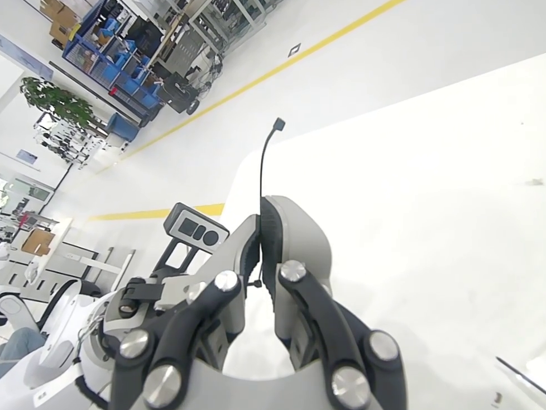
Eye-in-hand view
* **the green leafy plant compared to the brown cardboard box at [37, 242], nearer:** The brown cardboard box
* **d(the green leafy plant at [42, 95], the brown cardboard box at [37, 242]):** 3.66 m
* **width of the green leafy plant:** 0.51 m
